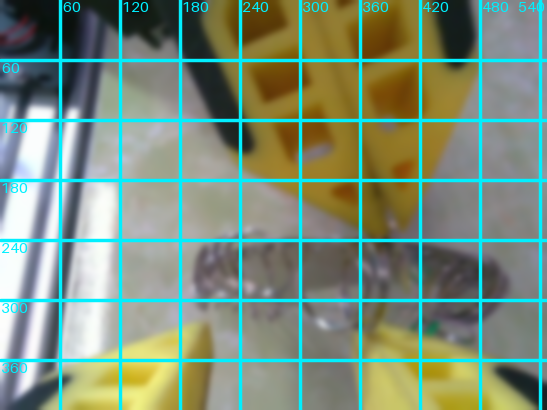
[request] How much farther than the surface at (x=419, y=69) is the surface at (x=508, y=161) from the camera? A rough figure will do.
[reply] Approximately 11 inches.
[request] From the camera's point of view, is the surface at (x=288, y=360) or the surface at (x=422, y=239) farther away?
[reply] The farther one is the surface at (x=422, y=239).
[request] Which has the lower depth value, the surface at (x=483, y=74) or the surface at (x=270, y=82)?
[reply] The surface at (x=270, y=82) is closest.
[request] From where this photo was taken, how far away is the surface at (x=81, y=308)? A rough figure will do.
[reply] It's roughly 9 inches from the lens.
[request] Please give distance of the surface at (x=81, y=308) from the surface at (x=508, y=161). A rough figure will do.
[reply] approx 16 inches
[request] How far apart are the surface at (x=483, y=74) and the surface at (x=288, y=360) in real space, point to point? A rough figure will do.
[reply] My estimate is 15 inches.
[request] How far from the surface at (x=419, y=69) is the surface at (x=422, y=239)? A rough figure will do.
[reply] Best guess: 10 inches.
